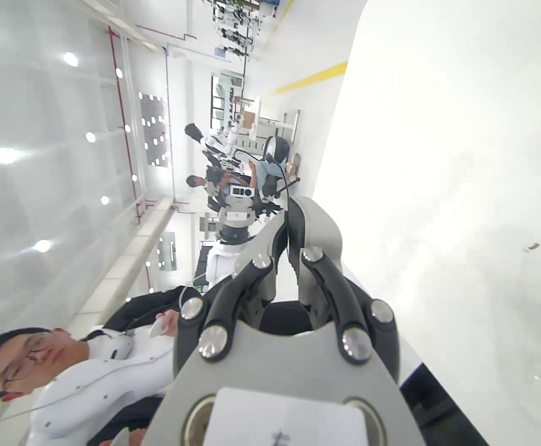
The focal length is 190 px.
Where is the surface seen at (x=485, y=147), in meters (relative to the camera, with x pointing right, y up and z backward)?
(0.233, 0.071, -0.221)

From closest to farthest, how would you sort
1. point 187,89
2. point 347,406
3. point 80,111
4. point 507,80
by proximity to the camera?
point 347,406 → point 507,80 → point 80,111 → point 187,89

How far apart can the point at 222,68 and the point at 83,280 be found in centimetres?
649.5

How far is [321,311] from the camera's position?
0.255 feet

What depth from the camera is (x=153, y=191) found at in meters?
6.302

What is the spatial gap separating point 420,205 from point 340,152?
26.6 cm

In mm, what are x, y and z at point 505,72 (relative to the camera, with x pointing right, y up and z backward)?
(243, 151, -207)

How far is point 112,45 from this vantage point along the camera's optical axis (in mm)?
4801

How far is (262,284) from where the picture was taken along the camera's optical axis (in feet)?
0.271

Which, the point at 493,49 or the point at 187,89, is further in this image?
the point at 187,89

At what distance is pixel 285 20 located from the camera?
351.2 cm

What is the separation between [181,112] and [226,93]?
149.8cm

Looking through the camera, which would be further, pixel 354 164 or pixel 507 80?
pixel 354 164

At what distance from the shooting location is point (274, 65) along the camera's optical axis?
13.007 ft

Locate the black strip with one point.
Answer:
(287, 185)

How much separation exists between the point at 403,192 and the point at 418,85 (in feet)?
0.573

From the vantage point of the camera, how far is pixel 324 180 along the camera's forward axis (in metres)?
0.573

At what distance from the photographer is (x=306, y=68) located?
8.174ft
